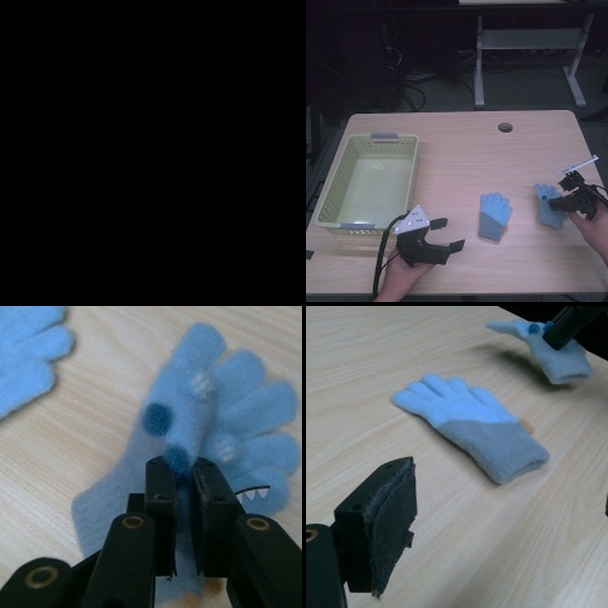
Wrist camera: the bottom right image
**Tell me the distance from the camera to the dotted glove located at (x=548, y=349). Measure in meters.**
0.28

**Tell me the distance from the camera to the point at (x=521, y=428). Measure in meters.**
0.22

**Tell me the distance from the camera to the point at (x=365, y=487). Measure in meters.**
0.08

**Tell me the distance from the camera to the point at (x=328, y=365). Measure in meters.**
0.26

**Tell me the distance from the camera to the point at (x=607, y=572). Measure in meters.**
0.16

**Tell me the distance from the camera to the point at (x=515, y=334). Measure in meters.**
0.30

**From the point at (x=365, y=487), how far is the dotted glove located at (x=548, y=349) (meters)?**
0.27

